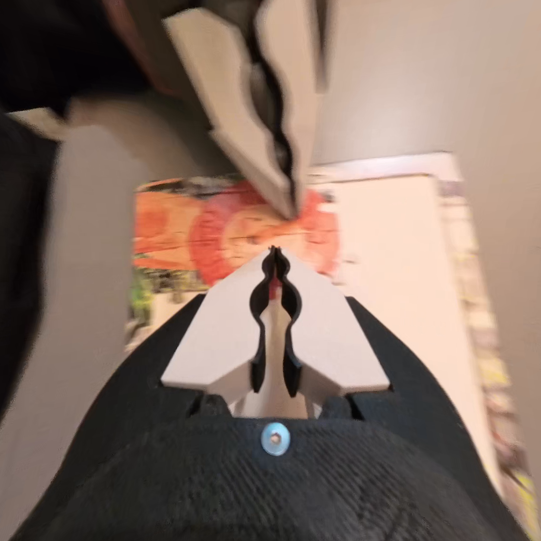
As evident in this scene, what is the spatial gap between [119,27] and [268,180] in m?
0.123

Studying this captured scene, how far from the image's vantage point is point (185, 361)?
0.070m

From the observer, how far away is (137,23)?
9.7 centimetres

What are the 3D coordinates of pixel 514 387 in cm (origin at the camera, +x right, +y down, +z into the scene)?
(12.7, 6.1, 12.2)

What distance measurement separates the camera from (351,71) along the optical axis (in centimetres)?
17.8

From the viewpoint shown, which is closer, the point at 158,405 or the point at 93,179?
the point at 158,405

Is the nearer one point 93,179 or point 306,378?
point 306,378

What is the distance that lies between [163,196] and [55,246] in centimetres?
8.7

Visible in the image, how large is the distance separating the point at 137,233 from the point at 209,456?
16.2 centimetres

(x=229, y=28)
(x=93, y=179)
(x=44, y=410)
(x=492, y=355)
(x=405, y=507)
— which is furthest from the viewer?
(x=93, y=179)

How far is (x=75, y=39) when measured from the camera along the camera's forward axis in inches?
7.00

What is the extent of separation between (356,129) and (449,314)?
5.28 inches

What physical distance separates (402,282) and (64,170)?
0.258m

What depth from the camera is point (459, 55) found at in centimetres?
16.9

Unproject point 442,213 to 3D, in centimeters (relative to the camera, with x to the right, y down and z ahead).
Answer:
(10.7, -3.5, 14.7)

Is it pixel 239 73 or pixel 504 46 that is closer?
pixel 239 73

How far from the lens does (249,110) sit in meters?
0.118

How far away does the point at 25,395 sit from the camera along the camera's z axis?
0.160 m

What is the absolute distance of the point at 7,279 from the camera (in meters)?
0.155

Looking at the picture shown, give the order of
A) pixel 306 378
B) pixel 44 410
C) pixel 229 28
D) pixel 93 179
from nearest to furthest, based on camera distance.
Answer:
pixel 306 378 → pixel 229 28 → pixel 44 410 → pixel 93 179

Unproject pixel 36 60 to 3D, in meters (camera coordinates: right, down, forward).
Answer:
(-0.179, -0.161, 0.193)

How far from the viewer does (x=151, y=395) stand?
6.2cm

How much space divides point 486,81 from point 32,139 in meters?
0.327
